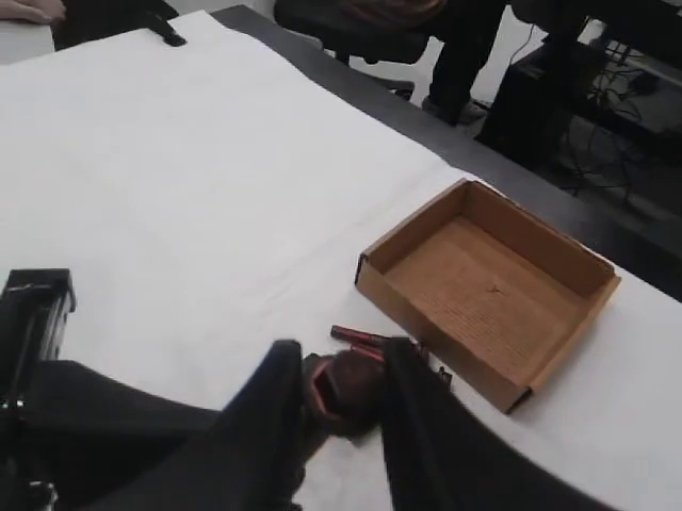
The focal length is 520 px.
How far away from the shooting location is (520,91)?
60.30 inches

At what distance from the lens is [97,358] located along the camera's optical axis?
352mm

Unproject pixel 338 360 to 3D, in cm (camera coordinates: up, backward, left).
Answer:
(-2.7, -10.8, 0.1)

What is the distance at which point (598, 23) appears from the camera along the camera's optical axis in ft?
3.895

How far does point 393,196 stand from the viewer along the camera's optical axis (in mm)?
514

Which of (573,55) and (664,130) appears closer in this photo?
(573,55)

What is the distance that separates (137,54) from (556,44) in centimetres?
147.6

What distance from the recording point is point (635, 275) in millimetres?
490

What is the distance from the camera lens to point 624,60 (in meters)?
2.377

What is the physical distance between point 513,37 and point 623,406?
2327 mm

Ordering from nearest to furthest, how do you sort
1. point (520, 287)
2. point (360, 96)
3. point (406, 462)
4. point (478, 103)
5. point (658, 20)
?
point (406, 462), point (520, 287), point (360, 96), point (658, 20), point (478, 103)

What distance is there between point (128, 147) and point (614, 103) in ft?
7.220

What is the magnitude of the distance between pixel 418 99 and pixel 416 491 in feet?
6.440

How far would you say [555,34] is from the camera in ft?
5.068

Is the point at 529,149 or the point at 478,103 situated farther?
the point at 478,103

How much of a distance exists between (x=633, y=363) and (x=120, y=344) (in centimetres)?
38.8

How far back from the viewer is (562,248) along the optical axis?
454mm

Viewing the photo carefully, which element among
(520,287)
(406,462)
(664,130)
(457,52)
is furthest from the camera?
(664,130)

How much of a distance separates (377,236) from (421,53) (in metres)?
1.160

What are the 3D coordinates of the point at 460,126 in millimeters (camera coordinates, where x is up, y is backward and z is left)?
(368, -1839, -415)

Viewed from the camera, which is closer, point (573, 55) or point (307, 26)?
point (307, 26)

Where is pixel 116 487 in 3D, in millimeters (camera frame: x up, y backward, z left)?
(-79, -162, 69)

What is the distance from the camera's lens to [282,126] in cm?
56.6
